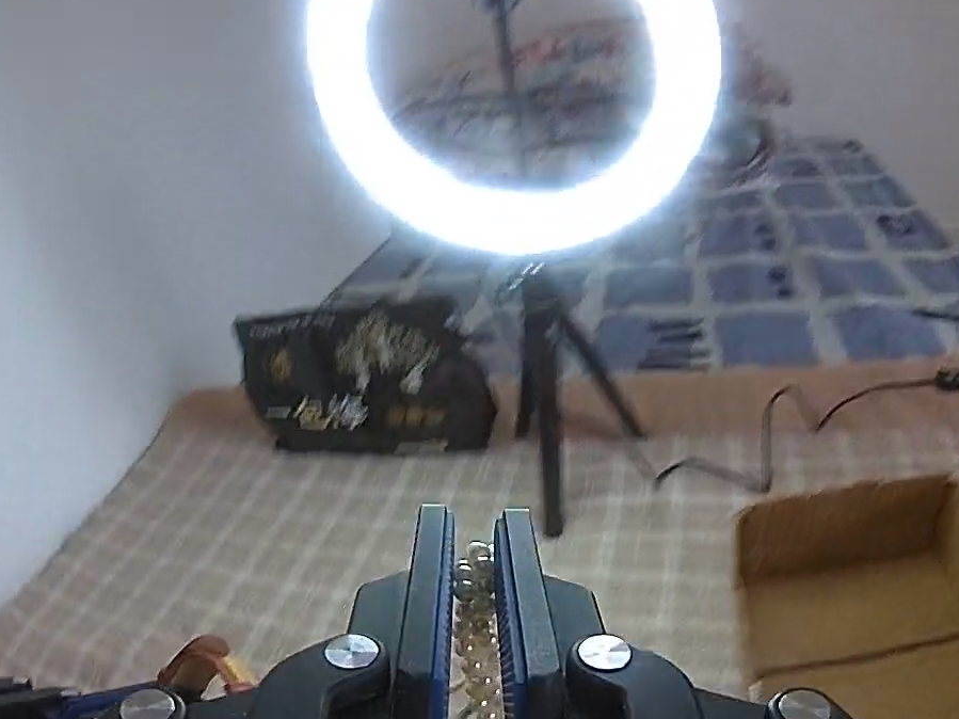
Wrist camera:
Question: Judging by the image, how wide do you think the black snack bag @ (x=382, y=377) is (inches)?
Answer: 5.5 in

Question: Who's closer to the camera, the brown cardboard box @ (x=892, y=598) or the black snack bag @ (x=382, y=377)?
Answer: the brown cardboard box

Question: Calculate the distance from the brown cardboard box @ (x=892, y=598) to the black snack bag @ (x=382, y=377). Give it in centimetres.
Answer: 45.1 cm

